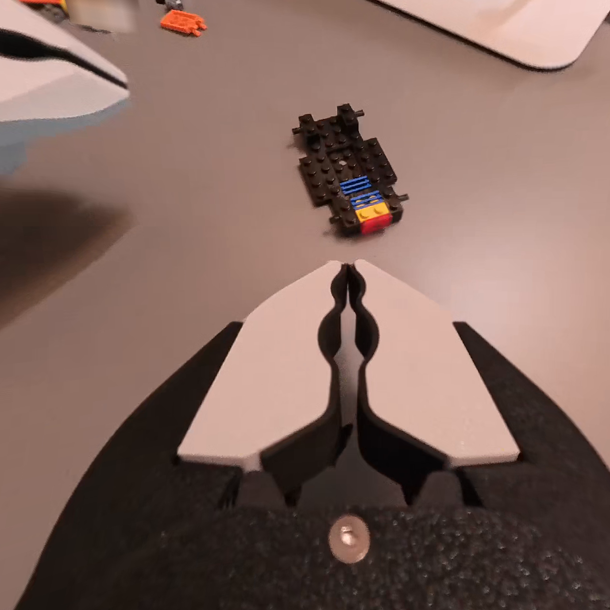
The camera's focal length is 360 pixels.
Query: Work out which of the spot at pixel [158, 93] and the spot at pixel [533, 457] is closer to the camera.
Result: The spot at pixel [533, 457].
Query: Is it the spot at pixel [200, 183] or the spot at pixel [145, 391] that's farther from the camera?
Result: The spot at pixel [200, 183].
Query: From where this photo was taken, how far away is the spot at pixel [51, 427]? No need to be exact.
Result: 17 centimetres.
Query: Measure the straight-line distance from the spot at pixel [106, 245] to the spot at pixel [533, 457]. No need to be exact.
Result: 21 centimetres.
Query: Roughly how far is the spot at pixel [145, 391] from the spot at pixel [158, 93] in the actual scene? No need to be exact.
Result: 19 centimetres.
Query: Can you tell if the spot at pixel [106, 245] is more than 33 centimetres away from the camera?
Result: No.
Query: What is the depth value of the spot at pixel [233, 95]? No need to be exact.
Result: 23 centimetres.
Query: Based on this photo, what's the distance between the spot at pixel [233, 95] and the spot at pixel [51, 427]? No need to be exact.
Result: 21 centimetres.
